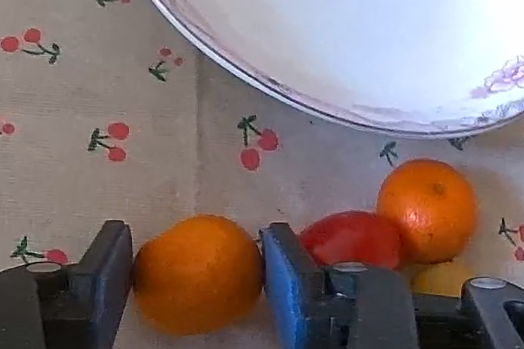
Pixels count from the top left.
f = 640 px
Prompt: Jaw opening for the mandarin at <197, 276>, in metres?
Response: About 0.032 m.

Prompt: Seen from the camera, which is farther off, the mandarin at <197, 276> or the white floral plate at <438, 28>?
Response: The white floral plate lies farther out.

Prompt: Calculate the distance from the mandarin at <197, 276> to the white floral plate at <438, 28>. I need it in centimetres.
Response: Around 14.7 cm.

